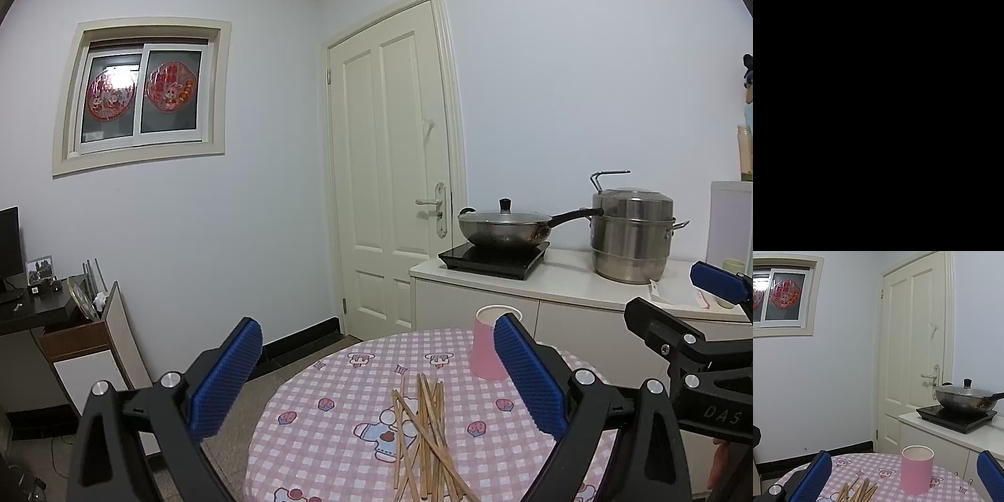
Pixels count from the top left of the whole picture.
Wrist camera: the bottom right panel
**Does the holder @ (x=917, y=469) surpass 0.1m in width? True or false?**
False.

